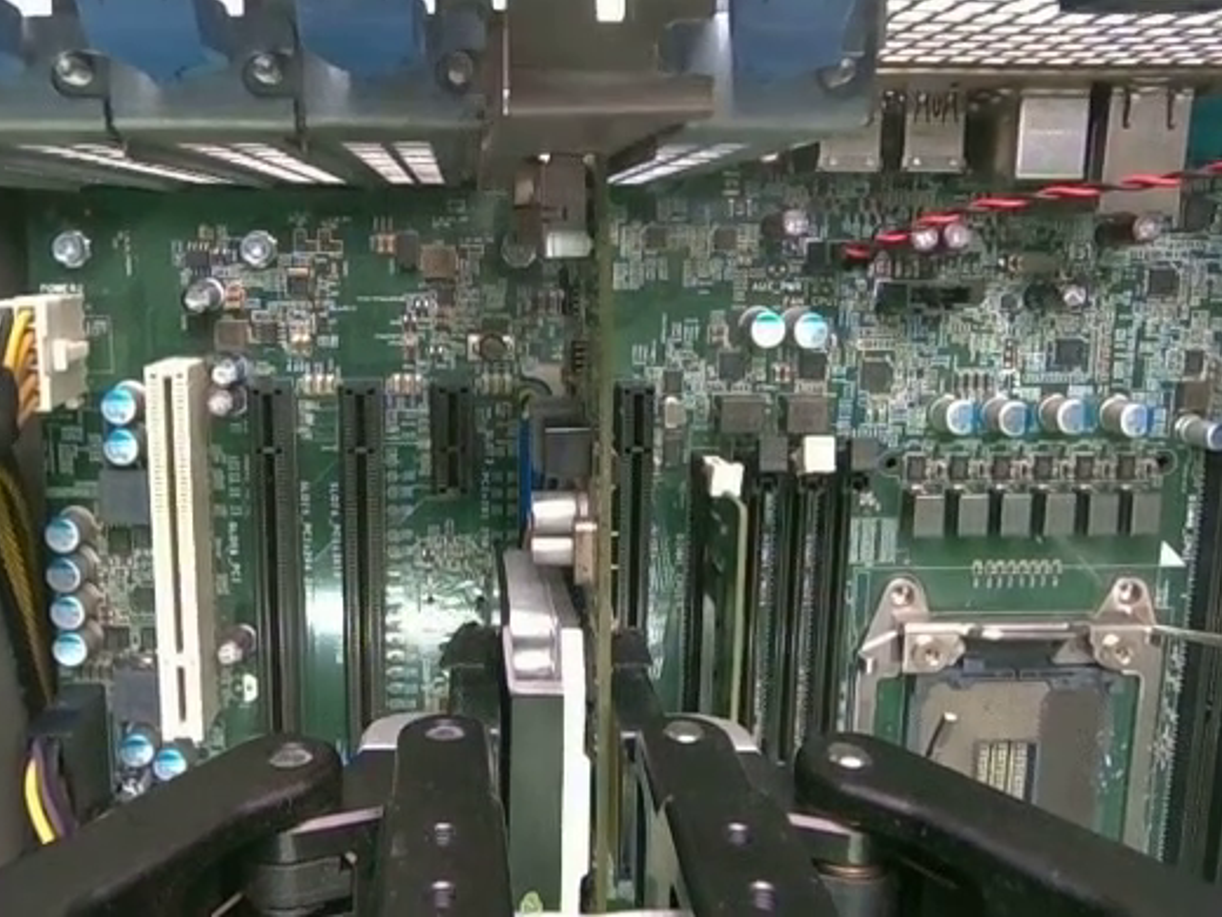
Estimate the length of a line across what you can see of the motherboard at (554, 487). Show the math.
Physical span ≈ 27.5 cm
Edge pixels: (47, 466), (1197, 515)
Span in pixels = √((1197 − 47)² + (515 − 466)²) = 1151 px
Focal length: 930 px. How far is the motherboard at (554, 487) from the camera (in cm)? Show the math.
Distance from the camera = focal length × physical span / span in pixels = 930 × 27.5 / 1151 = 22.2 cm
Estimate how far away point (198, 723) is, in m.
0.209
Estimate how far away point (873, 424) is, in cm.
21.7
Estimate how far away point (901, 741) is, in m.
0.226
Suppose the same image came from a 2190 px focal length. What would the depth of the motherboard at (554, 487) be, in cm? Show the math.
Distance from the camera = focal length × physical span / span in pixels = 2190 × 27.5 / 1151 = 52.3 cm
